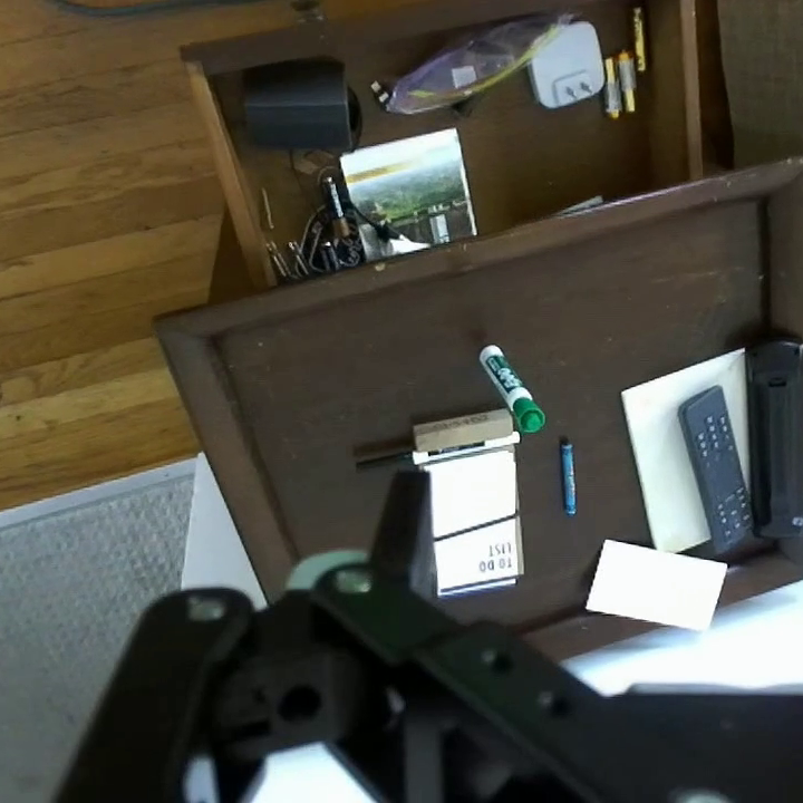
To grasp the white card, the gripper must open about 2.8 in.
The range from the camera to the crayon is 28.4 in.
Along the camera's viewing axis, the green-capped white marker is 23.1 in out.
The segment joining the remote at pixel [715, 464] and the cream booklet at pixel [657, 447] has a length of 2.0 in.
